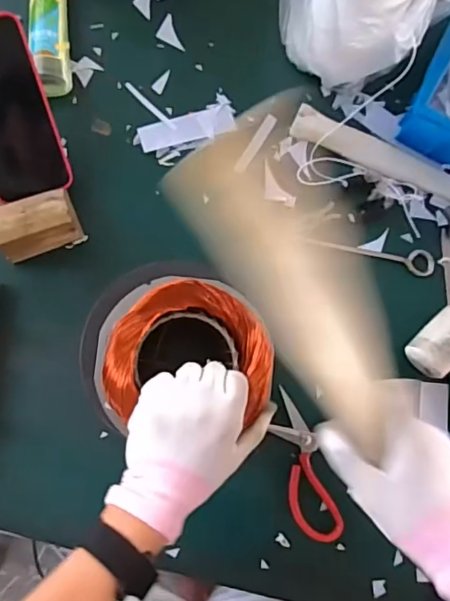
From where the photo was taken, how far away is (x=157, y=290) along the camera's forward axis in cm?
42.1

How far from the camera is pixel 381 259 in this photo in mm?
598

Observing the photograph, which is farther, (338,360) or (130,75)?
(130,75)

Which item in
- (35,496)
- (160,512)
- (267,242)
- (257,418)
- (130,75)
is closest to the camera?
(267,242)

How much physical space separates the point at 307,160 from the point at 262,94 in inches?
3.72

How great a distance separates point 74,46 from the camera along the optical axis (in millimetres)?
590

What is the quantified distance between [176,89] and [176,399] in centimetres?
38.2

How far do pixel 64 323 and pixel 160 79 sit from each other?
0.982 feet

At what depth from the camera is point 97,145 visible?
57.9 centimetres

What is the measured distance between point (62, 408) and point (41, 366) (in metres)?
0.05

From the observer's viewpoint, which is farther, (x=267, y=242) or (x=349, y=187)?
(x=349, y=187)

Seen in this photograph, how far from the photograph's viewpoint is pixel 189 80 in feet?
1.98

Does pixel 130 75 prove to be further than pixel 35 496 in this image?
Yes

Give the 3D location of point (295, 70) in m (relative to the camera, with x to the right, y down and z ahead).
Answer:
(0.081, -0.265, 0.615)

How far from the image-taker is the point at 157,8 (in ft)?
2.00

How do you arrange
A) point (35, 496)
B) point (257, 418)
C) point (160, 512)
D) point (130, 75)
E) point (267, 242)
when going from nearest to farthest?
point (267, 242) < point (160, 512) < point (257, 418) < point (35, 496) < point (130, 75)

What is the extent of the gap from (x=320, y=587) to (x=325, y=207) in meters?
0.40

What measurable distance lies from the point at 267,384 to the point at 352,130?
0.32 m

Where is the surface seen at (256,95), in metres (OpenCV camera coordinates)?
(0.035, -0.235, 0.610)

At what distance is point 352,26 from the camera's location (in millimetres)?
499

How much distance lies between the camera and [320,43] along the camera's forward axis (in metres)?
0.56

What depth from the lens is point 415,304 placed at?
58.5cm

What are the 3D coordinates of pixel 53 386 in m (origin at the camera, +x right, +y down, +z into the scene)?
(-0.184, 0.092, 0.542)
